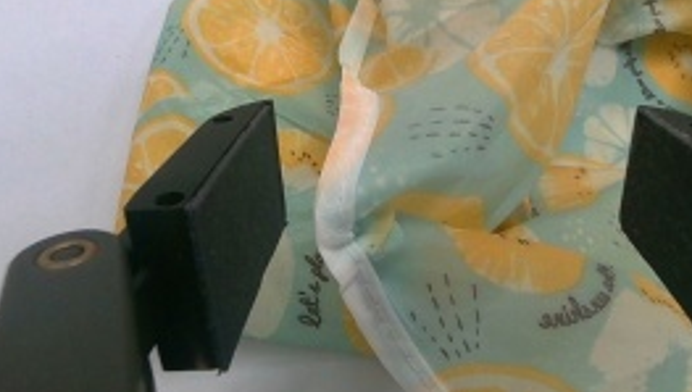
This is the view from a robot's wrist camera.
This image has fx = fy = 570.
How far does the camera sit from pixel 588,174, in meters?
0.190 m
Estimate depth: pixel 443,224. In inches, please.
4.6 in
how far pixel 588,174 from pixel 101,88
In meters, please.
0.166 m
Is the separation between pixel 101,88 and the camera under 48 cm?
yes
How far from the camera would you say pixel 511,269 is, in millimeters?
117 mm
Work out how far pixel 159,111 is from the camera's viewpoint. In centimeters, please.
16.9 cm
